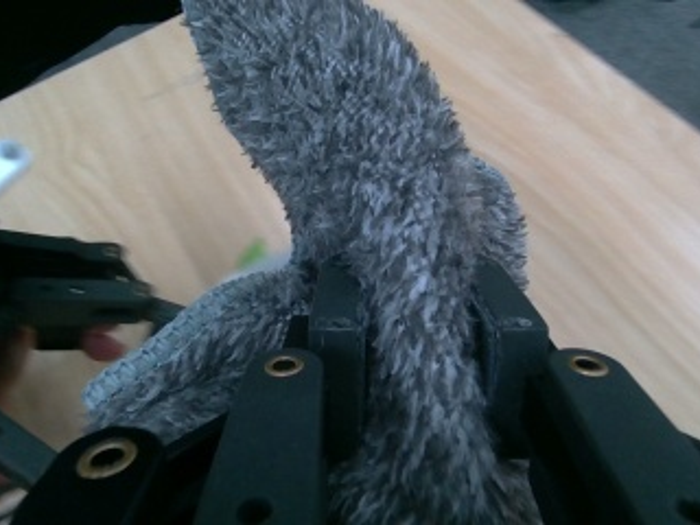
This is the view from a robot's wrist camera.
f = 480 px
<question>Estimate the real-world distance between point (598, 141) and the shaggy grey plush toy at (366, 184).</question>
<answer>about 0.284 m</answer>
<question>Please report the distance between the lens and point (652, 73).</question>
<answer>about 1.145 m</answer>
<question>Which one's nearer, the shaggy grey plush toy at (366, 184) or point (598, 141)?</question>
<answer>the shaggy grey plush toy at (366, 184)</answer>
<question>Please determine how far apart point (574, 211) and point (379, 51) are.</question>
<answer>about 0.240 m</answer>
